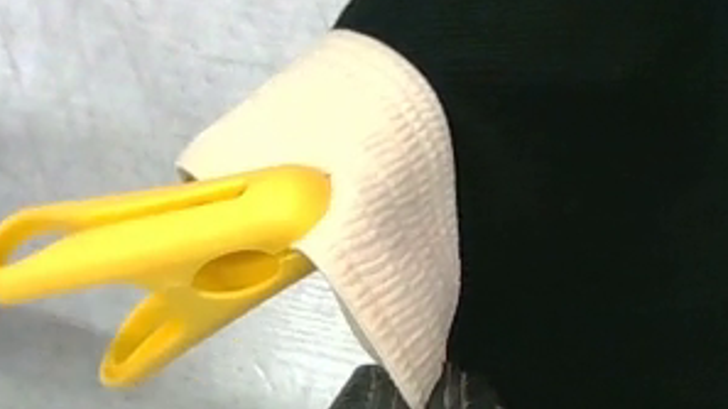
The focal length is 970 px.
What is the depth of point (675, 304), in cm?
21.3
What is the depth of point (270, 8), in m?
0.294
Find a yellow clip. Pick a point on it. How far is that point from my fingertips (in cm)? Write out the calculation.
Where the fingertips would meet: pixel (405, 378), depth ≈ 14.9 cm
Yellow clip: pixel (209, 246), depth ≈ 13.0 cm
Forward = object depth - fingertip depth = 13.0 - 14.9 = -1.9 cm
Right of the fingertips ≈ -2.6 cm
Down from the fingertips ≈ -2.0 cm
Total distance = sqrt(forward^2 + right^2 + down^2) = sqrt((-1.9)^2 + (-2.6)^2 + (-2.0)^2) = 3.8 cm
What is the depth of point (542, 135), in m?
0.180
